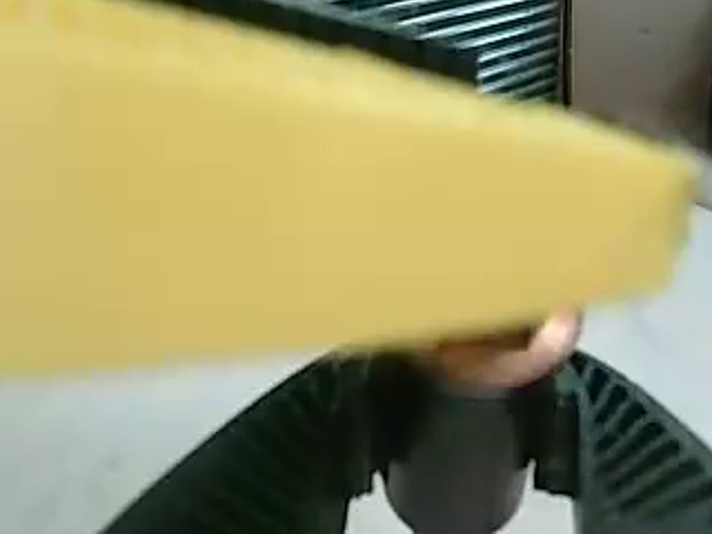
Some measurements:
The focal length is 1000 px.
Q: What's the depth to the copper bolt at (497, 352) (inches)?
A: It's 4.5 in away.
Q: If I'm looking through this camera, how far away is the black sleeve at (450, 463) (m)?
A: About 0.120 m.
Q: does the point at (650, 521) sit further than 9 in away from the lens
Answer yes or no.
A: No
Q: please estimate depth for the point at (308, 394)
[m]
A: The camera is 0.120 m from the point at (308, 394).
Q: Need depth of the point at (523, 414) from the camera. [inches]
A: Roughly 4.7 in.
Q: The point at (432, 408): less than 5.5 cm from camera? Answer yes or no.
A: No
